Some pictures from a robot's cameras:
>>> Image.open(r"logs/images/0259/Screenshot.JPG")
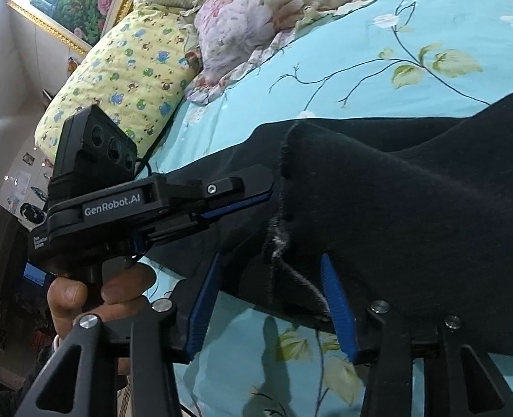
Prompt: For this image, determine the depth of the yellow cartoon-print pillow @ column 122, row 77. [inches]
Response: Looks like 20.0 in.

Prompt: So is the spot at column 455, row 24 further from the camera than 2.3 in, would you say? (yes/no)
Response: Yes.

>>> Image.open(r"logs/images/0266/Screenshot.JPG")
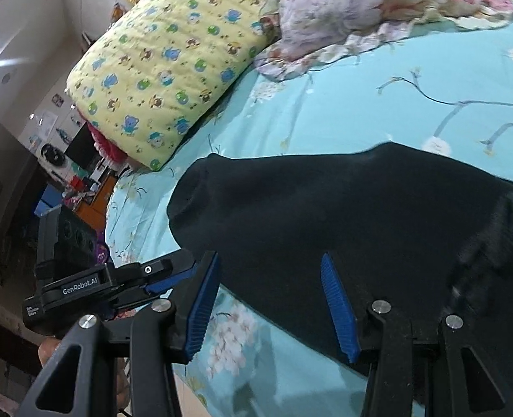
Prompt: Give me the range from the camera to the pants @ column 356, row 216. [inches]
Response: It's 7.4 in away.

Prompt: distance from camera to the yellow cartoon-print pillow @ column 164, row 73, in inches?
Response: Its depth is about 17.1 in.

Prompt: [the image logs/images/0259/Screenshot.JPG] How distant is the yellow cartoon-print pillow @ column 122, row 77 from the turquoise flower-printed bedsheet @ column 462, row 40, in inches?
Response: Estimated: 25.8 in.

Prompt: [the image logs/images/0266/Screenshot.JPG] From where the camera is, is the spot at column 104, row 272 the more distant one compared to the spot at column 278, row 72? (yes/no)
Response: No.

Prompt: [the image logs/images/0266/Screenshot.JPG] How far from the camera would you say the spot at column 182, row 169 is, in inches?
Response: Estimated at 18.4 in.

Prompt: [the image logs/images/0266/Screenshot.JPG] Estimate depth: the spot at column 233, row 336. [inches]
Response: 8.8 in or so.

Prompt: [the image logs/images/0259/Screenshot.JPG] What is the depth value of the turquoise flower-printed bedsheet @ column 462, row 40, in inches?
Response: Roughly 5.1 in from the viewpoint.

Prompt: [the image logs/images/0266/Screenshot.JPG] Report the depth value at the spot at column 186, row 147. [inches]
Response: 19.8 in or so.

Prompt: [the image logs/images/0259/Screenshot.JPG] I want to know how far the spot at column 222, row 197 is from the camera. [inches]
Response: It's roughly 6.2 in from the lens.

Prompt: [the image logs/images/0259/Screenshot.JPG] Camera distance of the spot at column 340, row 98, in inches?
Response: Its depth is about 8.6 in.

